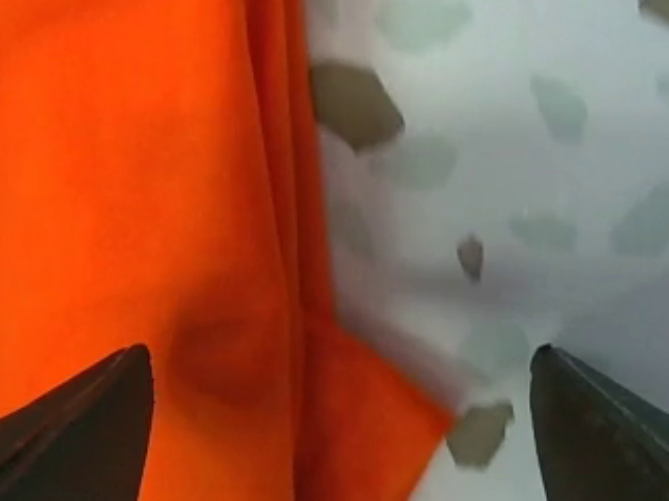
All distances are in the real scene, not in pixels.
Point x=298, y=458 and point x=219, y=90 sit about 0.082 m from each other.
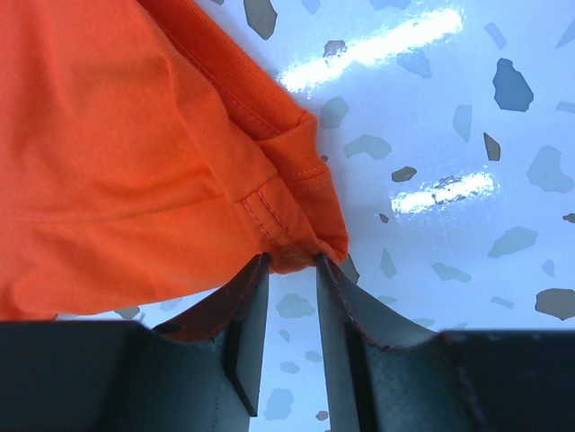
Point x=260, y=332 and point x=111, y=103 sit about 0.118 m from each other.
